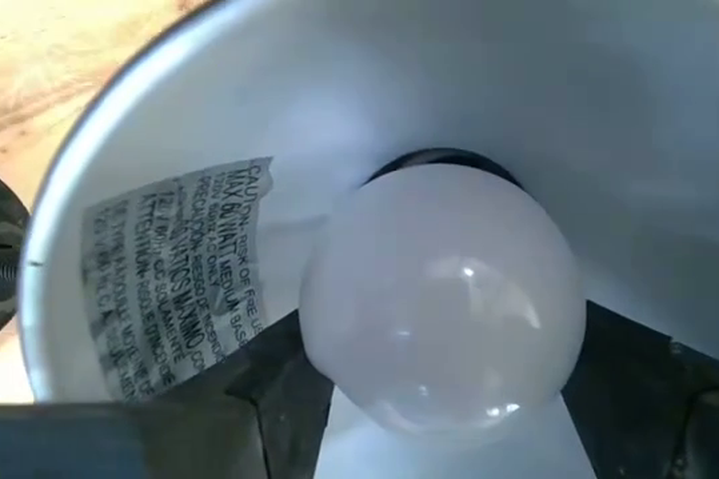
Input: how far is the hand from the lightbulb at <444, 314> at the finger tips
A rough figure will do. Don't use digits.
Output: Forty millimetres
